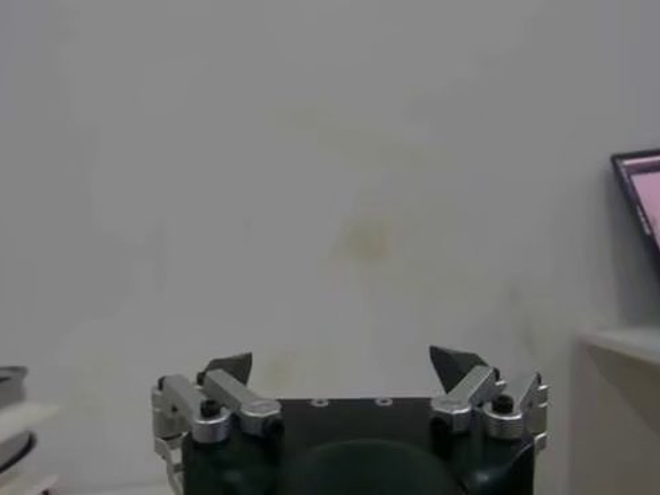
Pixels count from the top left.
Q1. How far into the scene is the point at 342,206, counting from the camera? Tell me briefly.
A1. It's about 0.676 metres away.

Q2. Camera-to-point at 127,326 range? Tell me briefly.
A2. About 0.670 metres from the camera.

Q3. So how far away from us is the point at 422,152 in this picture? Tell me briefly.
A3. I'd estimate 0.681 metres.

